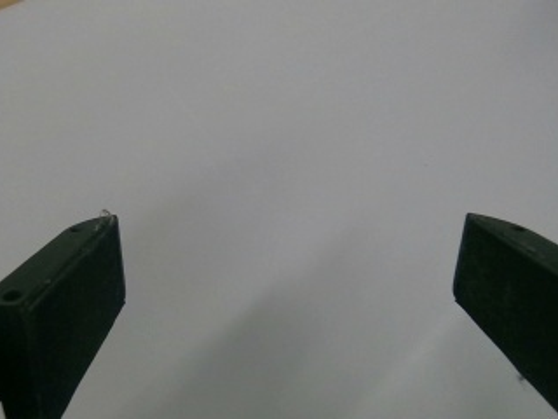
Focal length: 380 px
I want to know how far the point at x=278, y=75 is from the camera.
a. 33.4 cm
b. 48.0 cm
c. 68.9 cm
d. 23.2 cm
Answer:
d
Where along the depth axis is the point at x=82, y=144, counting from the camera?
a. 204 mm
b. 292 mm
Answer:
a
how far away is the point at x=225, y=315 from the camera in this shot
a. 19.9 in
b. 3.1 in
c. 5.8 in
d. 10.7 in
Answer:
c
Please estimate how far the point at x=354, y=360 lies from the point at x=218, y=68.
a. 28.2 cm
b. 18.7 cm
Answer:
b
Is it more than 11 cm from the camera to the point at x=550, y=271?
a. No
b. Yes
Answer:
a
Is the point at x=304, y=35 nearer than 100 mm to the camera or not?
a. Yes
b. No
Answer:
b
